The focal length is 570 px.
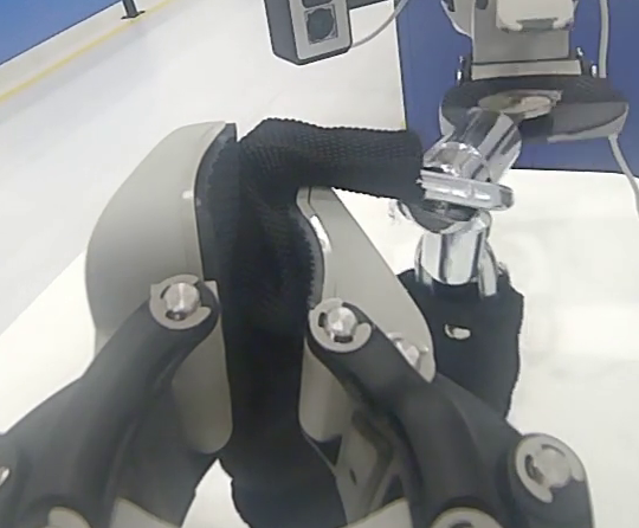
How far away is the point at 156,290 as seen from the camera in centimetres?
9.3

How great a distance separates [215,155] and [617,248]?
0.481 metres

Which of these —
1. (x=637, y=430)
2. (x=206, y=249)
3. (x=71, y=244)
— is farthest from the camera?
(x=71, y=244)

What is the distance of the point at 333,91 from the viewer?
224.8cm

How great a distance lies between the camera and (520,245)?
1.738 feet

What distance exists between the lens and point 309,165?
0.118m

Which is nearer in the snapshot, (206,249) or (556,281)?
(206,249)

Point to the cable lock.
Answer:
(266, 315)

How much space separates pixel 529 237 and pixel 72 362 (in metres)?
0.435

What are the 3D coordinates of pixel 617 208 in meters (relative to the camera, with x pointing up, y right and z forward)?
(0.051, 0.276, 0.542)

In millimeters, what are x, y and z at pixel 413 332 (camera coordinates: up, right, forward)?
(-12, 16, 102)

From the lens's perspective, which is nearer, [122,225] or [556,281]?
[122,225]

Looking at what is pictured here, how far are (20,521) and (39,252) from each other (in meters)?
1.937

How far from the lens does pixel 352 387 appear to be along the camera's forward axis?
8.9 cm

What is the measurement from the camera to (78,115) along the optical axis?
102.01 inches

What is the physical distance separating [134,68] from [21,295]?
178.2 centimetres

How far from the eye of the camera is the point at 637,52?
1.135 metres

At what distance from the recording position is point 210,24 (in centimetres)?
329.9
